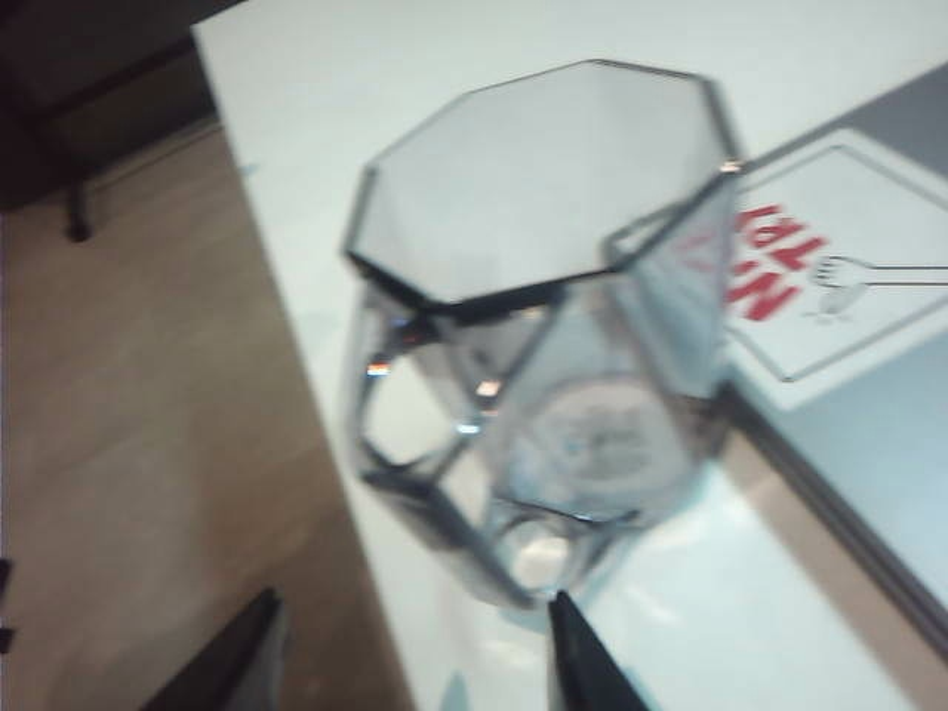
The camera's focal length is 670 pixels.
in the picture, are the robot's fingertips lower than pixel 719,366 Yes
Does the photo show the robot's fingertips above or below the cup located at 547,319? Below
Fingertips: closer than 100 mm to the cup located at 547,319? Yes
